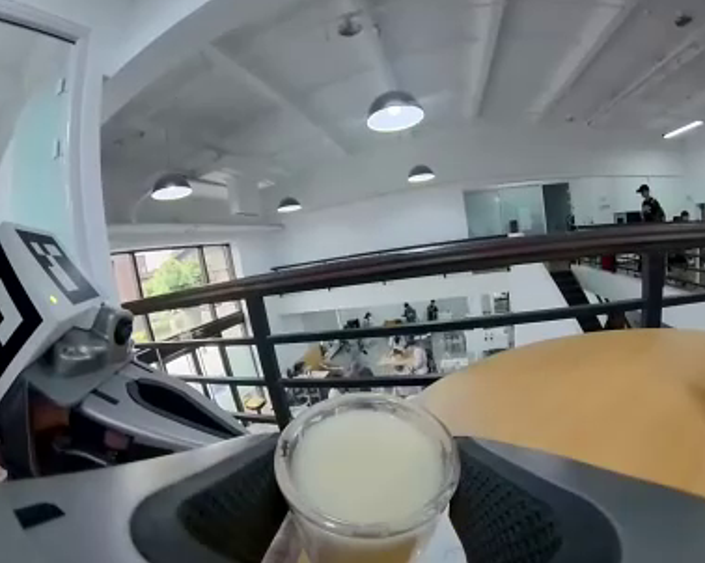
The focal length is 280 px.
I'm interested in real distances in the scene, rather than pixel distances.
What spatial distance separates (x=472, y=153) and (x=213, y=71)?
4.833 meters

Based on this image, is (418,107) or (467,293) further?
(467,293)

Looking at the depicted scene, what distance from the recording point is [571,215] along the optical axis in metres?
5.091

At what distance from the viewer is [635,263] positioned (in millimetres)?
3638

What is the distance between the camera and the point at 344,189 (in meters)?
5.861

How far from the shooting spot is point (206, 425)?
16.2 cm

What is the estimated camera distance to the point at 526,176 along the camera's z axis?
17.267 feet

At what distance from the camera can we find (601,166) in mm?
4777

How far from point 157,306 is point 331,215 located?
5166 mm

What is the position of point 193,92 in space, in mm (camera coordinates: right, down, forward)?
(-2059, -2451, 3070)

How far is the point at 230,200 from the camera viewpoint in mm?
4176

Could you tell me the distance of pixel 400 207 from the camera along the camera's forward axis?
5786 mm

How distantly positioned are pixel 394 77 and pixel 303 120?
1.602 m

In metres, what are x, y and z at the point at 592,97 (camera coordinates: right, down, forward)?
(4.229, -3.469, 3.652)

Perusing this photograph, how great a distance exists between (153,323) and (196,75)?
4.440m

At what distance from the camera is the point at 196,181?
3.922 m

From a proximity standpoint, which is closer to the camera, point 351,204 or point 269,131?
point 269,131

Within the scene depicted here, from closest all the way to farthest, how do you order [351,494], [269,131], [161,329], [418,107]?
[351,494] < [418,107] < [269,131] < [161,329]

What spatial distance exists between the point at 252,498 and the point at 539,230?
6881 mm

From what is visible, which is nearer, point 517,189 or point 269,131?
point 269,131

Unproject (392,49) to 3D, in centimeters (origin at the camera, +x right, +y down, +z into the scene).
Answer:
(47.2, -307.2, 316.2)

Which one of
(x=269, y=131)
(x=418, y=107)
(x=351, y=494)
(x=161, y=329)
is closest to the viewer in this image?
(x=351, y=494)

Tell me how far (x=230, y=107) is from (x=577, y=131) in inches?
256.74
